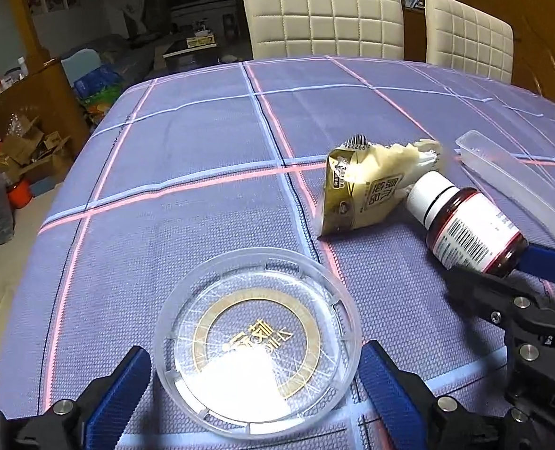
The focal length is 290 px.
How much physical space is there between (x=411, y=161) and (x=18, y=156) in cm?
234.1

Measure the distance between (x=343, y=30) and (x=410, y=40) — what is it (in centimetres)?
21.1

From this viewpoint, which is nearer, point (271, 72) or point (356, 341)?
point (356, 341)

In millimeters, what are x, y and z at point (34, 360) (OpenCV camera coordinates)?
(-141, 73, 109)

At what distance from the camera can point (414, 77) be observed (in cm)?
40.5

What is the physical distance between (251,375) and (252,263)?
6.0cm

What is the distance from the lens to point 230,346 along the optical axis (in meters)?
0.12

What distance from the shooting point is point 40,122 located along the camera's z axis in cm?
151.0

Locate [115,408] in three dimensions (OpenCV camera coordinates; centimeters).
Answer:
(-5.1, 5.7, 6.7)

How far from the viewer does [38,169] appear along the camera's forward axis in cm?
156.4

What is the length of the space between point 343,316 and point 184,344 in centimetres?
7.6

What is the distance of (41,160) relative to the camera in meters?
1.52

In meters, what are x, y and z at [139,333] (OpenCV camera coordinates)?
(-0.068, 0.052, 0.124)

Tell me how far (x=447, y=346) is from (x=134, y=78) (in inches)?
149.00

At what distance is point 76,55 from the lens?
1.76m

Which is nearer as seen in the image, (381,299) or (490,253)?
(490,253)

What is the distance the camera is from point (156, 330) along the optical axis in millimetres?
125

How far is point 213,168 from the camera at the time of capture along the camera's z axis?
218 millimetres

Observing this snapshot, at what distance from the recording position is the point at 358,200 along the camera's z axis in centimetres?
14.2

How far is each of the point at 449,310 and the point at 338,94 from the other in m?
0.28

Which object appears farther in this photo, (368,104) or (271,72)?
(271,72)

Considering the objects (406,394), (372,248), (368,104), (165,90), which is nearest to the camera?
(406,394)

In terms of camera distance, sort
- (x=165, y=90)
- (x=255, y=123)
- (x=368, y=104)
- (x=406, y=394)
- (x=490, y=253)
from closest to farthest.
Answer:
(x=406, y=394) < (x=490, y=253) < (x=255, y=123) < (x=368, y=104) < (x=165, y=90)
